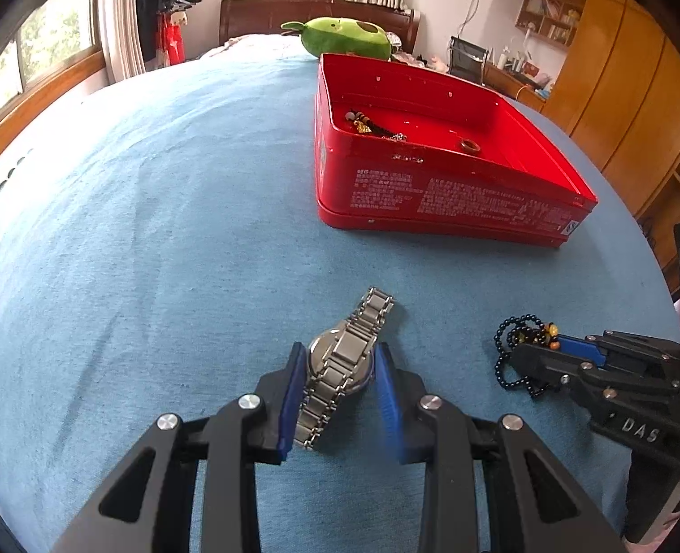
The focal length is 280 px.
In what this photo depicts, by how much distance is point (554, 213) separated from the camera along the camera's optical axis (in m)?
0.172

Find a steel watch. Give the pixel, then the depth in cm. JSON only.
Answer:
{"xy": [344, 363], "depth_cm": 11.6}

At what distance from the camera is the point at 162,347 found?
4.77 inches

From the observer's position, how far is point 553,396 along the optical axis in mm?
133

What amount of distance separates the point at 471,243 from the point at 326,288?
0.118 metres

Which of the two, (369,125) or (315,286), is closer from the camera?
(315,286)

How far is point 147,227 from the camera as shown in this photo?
16.1cm

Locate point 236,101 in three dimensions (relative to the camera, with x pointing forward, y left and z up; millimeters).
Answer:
(282, 130, 223)

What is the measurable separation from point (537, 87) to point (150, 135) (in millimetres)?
2944

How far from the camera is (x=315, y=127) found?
233 millimetres

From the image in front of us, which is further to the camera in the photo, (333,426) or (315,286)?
(315,286)

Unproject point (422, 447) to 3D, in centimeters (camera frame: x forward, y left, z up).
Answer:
(6.4, -2.3, -4.7)

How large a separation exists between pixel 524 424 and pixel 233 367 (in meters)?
0.124

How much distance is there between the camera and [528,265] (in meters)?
0.191

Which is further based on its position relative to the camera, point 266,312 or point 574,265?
point 574,265

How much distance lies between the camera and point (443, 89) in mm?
285

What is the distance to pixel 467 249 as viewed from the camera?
18.8 cm

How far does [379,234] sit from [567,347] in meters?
0.146
